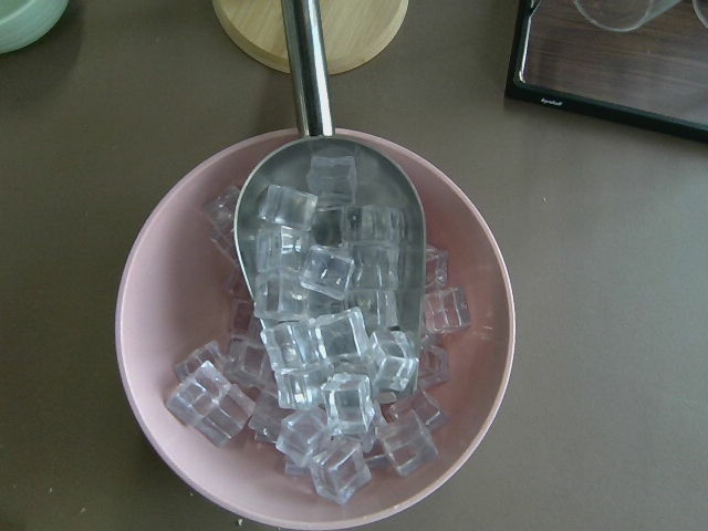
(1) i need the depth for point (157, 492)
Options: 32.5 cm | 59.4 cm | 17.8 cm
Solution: 32.5 cm
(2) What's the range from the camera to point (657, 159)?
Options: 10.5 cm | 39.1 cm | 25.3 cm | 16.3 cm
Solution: 39.1 cm
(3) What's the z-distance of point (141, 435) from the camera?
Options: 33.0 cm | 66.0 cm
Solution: 33.0 cm
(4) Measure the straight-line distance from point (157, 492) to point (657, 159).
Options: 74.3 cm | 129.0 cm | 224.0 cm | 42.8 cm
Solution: 42.8 cm
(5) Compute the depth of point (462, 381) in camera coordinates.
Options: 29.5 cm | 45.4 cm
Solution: 29.5 cm
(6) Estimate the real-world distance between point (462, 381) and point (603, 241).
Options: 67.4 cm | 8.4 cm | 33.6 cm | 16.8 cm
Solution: 16.8 cm
